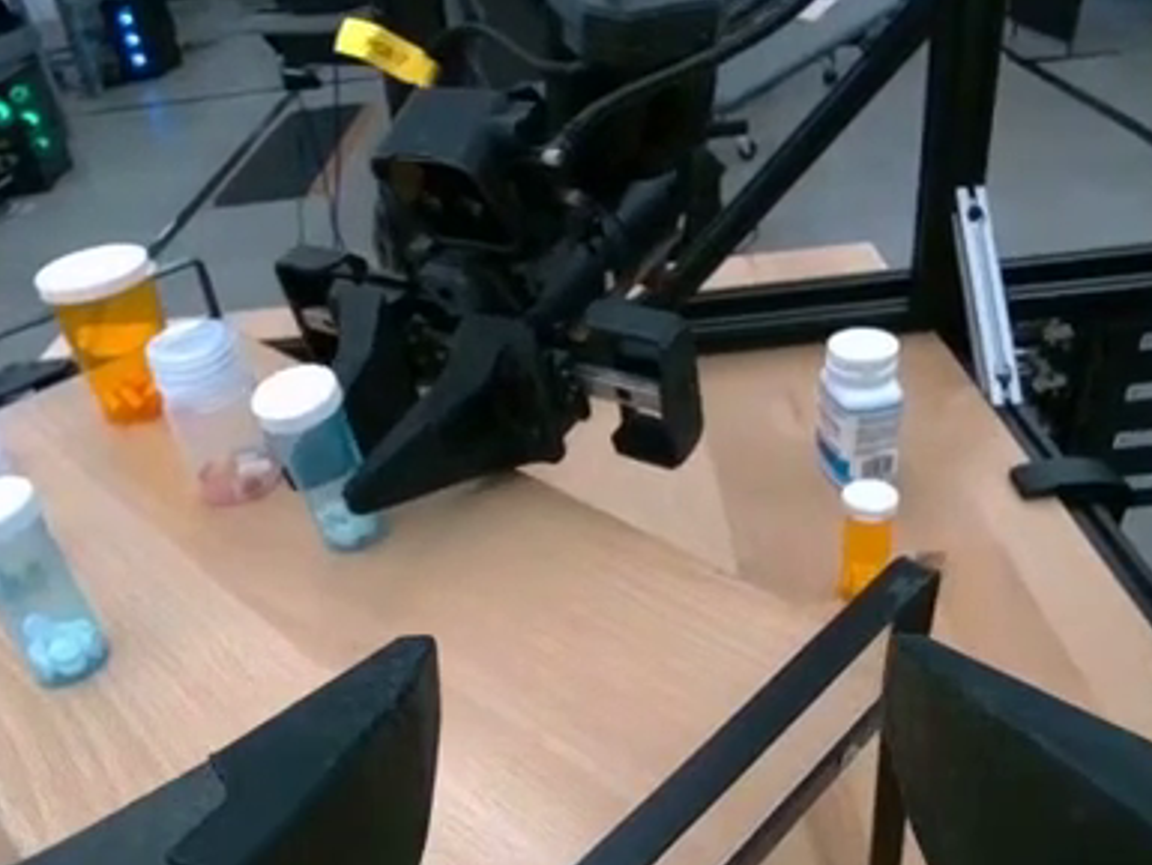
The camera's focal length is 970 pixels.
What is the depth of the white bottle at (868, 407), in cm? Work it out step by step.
Actual size: about 4.4 cm
Endpoints: (821, 407), (902, 407)
Size in pixels = 902 - 821 = 81 px
Distance from the camera = focal length * actual size / size in pixels = 970 * 4.4 / 81 = 52.7 cm
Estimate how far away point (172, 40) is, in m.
5.464
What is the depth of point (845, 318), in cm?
72.7
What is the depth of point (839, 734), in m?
0.254
